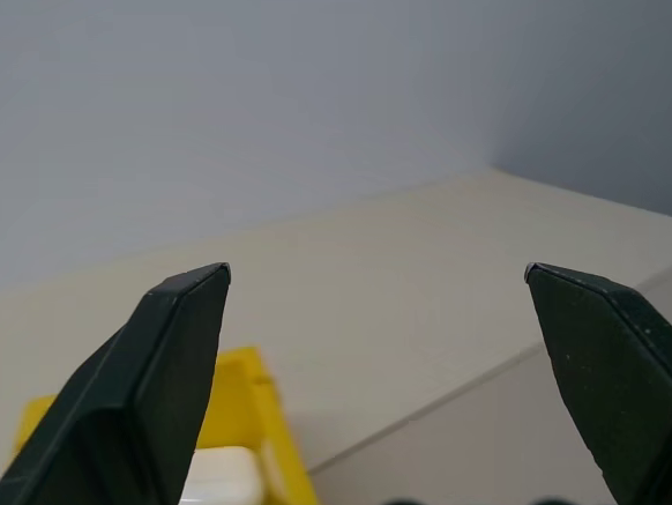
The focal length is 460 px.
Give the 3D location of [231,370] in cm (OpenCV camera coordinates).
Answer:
(-5.7, 6.5, 24.8)

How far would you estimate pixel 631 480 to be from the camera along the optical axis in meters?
0.068

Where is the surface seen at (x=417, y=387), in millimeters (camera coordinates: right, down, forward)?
(59, 99, 331)

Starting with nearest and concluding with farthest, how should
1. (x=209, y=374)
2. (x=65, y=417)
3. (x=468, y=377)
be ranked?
1. (x=65, y=417)
2. (x=209, y=374)
3. (x=468, y=377)

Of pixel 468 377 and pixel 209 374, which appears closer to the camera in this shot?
pixel 209 374

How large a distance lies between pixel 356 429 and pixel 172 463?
0.245 meters

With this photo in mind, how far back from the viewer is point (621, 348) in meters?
0.071

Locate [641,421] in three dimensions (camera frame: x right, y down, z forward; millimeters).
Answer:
(45, 25, 66)

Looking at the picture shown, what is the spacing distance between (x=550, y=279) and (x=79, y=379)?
0.279 feet

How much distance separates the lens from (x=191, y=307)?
3.02 inches

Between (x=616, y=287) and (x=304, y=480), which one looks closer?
(x=616, y=287)

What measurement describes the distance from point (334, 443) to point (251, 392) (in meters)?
0.082

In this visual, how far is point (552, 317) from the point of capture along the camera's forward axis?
3.53 inches

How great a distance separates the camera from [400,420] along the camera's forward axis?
0.303 metres

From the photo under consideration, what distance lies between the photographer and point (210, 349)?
0.085m

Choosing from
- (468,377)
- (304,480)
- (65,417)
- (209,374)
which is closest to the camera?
(65,417)

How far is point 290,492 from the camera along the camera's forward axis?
0.179 metres

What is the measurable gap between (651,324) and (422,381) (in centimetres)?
28.1

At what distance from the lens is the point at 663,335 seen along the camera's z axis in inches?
2.68

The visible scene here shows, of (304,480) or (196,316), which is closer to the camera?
(196,316)

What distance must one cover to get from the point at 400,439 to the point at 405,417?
0.019 meters

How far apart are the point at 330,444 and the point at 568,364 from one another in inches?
8.99

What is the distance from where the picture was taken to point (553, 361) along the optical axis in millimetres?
88
